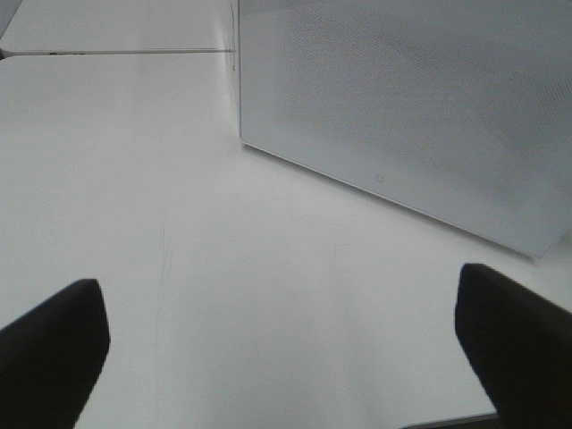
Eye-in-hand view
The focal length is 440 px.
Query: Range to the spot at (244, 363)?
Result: 37.0 cm.
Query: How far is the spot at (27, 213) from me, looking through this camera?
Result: 46.8 cm.
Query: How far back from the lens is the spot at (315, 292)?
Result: 41.7 cm.
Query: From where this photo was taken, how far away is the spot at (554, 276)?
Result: 44.1 cm.
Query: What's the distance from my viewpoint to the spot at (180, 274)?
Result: 42.5 cm.
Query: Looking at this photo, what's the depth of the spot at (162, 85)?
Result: 63.5 cm.
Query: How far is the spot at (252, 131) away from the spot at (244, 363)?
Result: 25.5 cm.
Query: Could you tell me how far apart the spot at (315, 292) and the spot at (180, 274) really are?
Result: 13.0 cm.
